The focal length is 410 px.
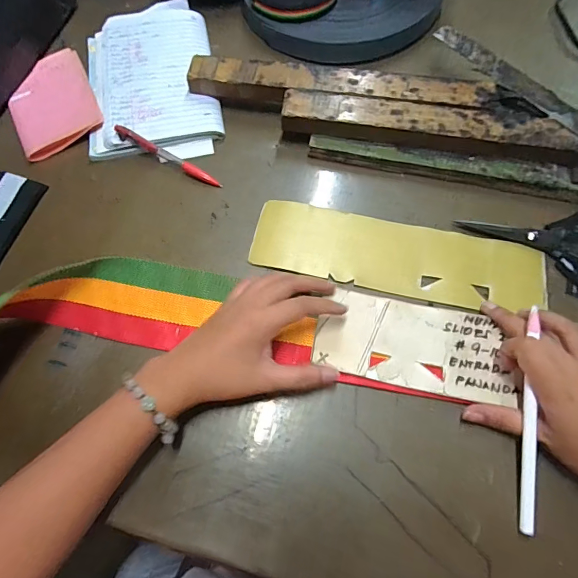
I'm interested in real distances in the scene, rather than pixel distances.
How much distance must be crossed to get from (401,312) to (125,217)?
29.3 cm

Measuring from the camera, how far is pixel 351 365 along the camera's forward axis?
14.10 inches

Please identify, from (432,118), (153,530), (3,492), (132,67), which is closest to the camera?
(3,492)

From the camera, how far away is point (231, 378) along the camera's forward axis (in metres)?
0.313

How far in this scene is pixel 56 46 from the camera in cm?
50.6

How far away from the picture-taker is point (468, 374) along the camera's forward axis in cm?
36.1

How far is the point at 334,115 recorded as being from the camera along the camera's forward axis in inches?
16.42

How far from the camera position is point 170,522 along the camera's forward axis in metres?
0.319

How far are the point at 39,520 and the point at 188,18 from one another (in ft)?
1.811

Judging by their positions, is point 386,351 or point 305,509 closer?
point 305,509

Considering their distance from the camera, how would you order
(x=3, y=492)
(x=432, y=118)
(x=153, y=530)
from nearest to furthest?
(x=3, y=492), (x=153, y=530), (x=432, y=118)

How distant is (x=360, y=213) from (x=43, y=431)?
1.174 feet

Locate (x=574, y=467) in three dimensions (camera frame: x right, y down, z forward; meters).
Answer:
(0.205, 0.128, 0.317)

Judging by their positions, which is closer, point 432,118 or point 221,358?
point 221,358

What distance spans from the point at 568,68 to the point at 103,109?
1.790 ft

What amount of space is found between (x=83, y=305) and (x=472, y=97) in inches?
17.27

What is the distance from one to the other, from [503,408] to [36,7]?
2.146ft

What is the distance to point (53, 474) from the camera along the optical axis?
271 millimetres

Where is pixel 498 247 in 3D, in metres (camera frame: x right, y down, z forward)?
(0.200, -0.041, 0.406)

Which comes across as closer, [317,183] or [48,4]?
[317,183]

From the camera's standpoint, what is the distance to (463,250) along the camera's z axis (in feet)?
1.326

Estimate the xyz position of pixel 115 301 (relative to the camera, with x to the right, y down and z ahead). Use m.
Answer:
(-0.167, 0.012, 0.380)

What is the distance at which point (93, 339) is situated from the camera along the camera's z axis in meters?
0.370
